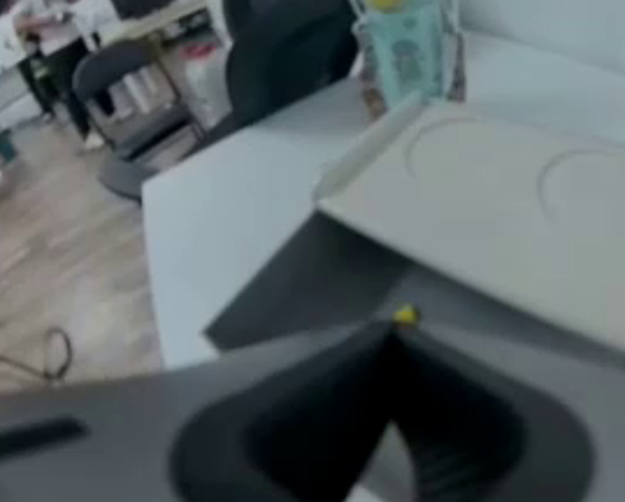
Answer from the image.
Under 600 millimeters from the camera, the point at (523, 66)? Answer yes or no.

yes

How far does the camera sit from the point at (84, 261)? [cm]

Somewhere near 195.0 centimeters.

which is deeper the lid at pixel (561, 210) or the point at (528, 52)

The point at (528, 52) is further away.

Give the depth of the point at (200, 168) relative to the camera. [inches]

The point at (200, 168) sits about 18.7 inches away.

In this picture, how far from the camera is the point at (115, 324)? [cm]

Somewhere near 158.3 centimeters.

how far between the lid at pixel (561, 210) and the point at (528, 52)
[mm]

~428 millimeters

